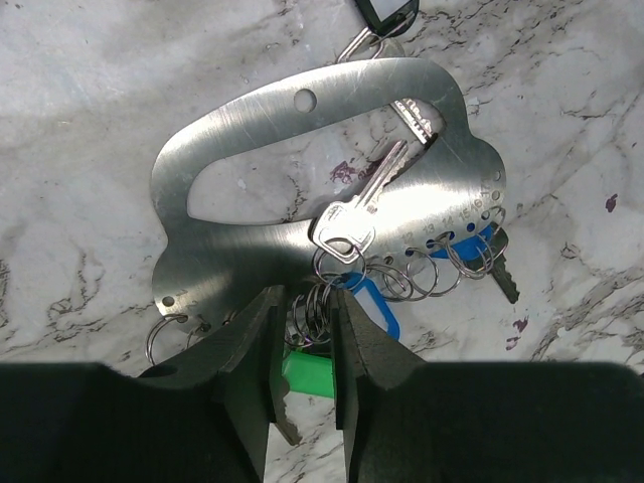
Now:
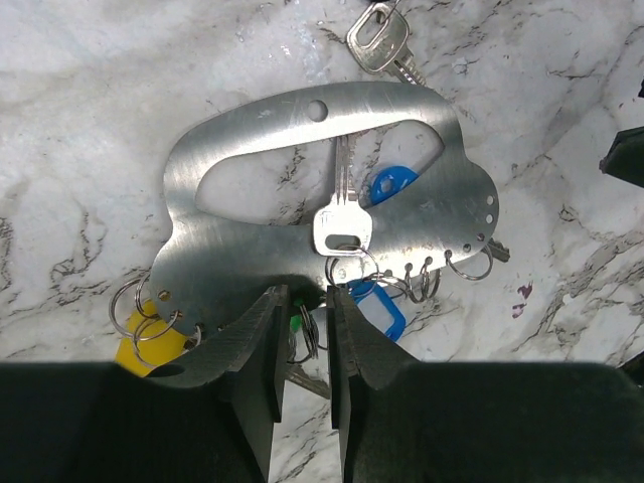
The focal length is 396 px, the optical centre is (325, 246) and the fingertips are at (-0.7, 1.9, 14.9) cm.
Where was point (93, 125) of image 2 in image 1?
[91, 168]
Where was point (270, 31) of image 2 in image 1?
[276, 73]
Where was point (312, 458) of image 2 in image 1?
[301, 478]
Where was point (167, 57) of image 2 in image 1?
[168, 100]
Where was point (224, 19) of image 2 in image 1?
[229, 60]
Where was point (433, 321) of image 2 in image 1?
[427, 354]
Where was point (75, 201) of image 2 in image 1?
[73, 243]
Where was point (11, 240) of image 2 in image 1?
[8, 281]
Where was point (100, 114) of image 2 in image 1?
[98, 157]
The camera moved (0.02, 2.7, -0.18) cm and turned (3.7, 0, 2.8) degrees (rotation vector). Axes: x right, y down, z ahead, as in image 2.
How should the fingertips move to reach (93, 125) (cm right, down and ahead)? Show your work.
Match in image 1: (91, 168)
Lens distortion: small
With the camera's turn undone = (91, 168) rotated by (-3.7, 0, -2.8) degrees = (90, 206)
Disparity in y = 206 − 125 = 81 px
Pixels from centre = 206 − 246 = -40 px
Depth = (focal length × move down − pixels from centre × move ahead) / disparity = (396 × 2.7 − (-40) × (-0.18)) / 81 = (1069.2 − 7.2) / 81 = 1062 / 81 = 13.1 cm
Right of the camera ≈ -7.8 cm
Down from the camera ≈ -4.1 cm
Offset = (right, down, depth) − fingertips = (-7.8, -4.1, 13.1) − (-0.7, 1.9, 14.9) = (-7.1, -6.0, -1.8) cm
If I closed now, would that point be between the fingertips? no
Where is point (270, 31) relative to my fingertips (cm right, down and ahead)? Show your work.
Match in image 1: (276, 73)
Lens distortion: small
With the camera's turn undone = (276, 73) rotated by (-3.7, 0, -2.8) degrees = (270, 105)
Disparity in y = 105 − 31 = 74 px
Pixels from centre = 105 − 246 = -141 px
Depth = (focal length × move down − pixels from centre × move ahead) / disparity = (396 × 2.7 − (-141) × (-0.18)) / 74 = (1069.2 − 25.38) / 74 = 1043.82 / 74 = 14.1 cm
Right of the camera = (x − centre x) × depth / focal length = (270 − 325) × 14.1 / 396 = -2.0 cm
Down from the camera = (y − centre y) × depth / focal length = (31 − 246) × 14.1 / 396 = -7.7 cm
Offset = (right, down, depth) − fingertips = (-2.0, -7.7, 14.1) − (-0.7, 1.9, 14.9) = (-1.3, -9.6, -0.8) cm
If I closed now, would that point be between the fingertips? no
